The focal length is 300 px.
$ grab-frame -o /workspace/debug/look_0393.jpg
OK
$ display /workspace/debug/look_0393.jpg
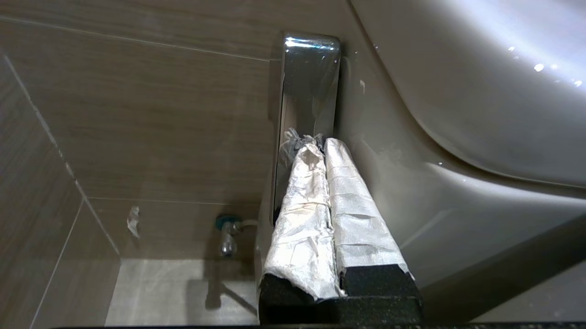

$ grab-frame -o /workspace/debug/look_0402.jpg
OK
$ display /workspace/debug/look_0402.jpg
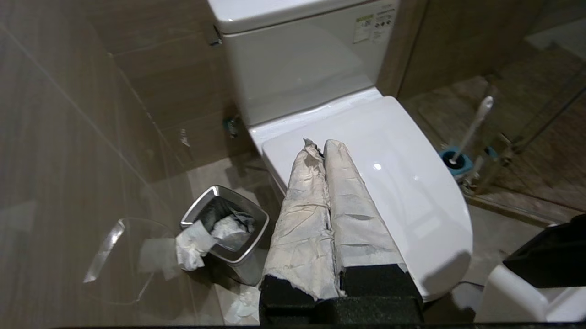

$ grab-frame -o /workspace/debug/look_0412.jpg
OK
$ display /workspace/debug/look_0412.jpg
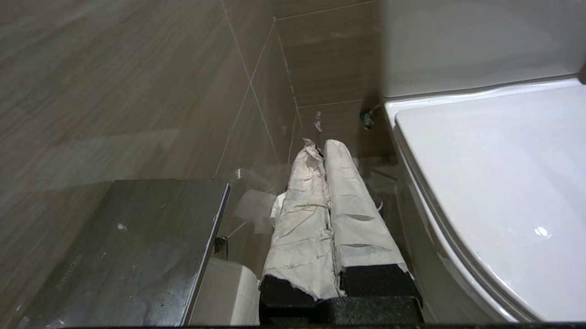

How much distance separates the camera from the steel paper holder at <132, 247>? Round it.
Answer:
20 centimeters.
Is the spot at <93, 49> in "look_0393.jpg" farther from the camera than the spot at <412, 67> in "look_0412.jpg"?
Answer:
Nope.
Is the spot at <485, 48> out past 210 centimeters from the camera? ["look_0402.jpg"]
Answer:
Nope.
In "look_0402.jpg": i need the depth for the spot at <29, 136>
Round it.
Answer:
34 centimeters.
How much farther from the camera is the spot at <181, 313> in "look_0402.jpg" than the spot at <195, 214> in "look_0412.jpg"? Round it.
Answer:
43 centimeters.
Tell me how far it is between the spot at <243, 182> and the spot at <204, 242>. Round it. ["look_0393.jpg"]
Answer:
26 centimeters.
